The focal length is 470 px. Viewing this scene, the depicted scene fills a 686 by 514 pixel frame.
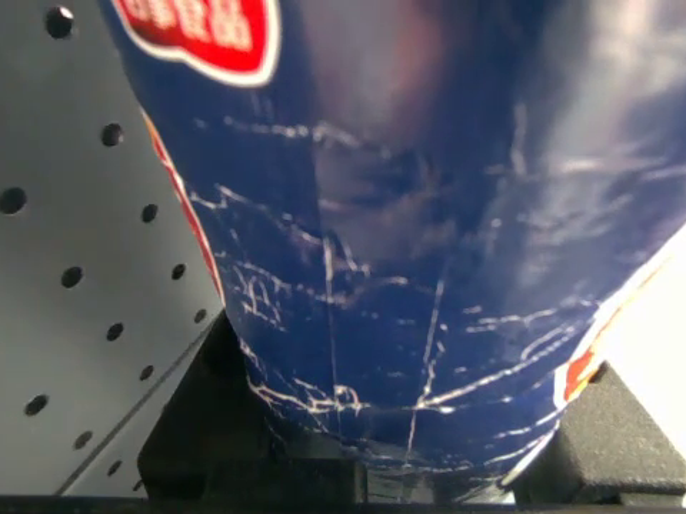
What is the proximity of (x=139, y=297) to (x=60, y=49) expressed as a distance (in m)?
0.070

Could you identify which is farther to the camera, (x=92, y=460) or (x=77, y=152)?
(x=92, y=460)

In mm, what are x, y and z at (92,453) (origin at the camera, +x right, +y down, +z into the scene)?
(-78, 62, 146)

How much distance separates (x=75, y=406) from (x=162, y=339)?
0.031 m

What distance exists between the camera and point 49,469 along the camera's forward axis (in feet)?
0.438

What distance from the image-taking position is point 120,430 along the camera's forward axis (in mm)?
154

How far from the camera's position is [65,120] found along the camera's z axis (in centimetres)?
9.8

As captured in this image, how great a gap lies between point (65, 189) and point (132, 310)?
0.045 meters

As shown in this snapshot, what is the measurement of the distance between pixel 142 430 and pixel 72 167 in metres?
0.101

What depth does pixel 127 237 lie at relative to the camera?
125 mm

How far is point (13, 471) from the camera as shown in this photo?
123 mm

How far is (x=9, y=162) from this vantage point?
9.2cm

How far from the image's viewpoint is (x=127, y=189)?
0.390 ft

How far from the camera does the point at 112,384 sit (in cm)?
14.2

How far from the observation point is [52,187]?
0.334 feet

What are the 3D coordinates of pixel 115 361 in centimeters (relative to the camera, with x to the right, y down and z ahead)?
(-6.8, 3.1, 14.0)

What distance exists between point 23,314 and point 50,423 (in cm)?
3.8

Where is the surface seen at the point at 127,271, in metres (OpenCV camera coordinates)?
(-0.059, 0.004, 0.130)

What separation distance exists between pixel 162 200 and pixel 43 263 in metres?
0.034

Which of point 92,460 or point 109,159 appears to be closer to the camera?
point 109,159
